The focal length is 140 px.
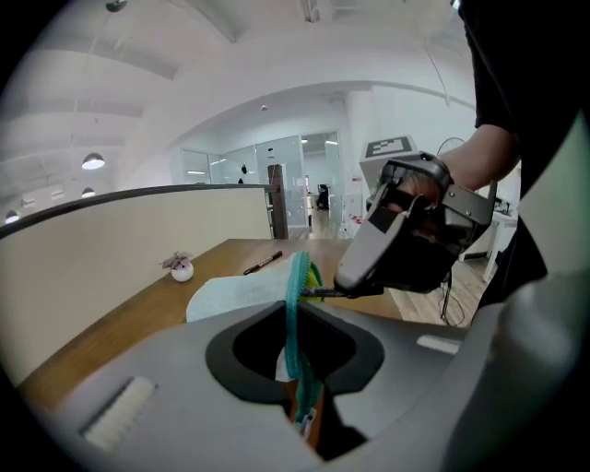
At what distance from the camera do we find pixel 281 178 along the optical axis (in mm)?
1668

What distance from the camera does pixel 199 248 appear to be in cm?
48.8

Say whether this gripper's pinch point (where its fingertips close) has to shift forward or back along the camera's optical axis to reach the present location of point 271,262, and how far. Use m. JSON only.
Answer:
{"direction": "forward", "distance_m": 0.291}

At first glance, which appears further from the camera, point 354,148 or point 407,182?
point 354,148

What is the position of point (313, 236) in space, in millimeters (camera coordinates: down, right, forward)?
(81, 483, 3040)

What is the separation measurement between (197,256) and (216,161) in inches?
173.40

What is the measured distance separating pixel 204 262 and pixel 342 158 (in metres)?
3.35

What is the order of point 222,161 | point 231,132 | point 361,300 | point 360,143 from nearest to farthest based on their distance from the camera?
1. point 361,300
2. point 360,143
3. point 231,132
4. point 222,161

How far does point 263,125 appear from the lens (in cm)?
303.0

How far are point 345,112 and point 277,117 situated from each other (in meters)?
1.66

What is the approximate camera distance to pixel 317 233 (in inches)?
125.64

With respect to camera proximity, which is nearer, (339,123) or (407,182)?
(407,182)

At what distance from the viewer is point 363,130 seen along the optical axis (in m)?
1.77

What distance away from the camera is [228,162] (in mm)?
3766

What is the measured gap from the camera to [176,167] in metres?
2.53

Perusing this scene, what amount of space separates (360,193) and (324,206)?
1938mm

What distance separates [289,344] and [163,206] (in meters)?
0.51

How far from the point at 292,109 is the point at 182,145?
9.230 feet

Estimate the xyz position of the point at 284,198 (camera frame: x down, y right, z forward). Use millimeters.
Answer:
(-445, -100, 1767)

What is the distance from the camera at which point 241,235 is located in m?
0.77

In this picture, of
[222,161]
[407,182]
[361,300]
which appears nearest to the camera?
[407,182]

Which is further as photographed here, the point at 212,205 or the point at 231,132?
the point at 231,132

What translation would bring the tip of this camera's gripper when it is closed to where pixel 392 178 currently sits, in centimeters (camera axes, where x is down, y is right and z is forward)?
(-10.7, 9.1, 0.5)

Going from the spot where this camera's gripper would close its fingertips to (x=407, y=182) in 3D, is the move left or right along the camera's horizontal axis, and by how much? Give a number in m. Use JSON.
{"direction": "right", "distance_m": 0.100}

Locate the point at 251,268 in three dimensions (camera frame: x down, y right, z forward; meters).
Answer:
(0.097, -0.110, 0.360)

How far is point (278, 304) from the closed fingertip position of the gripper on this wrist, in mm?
23

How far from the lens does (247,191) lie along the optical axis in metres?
0.85
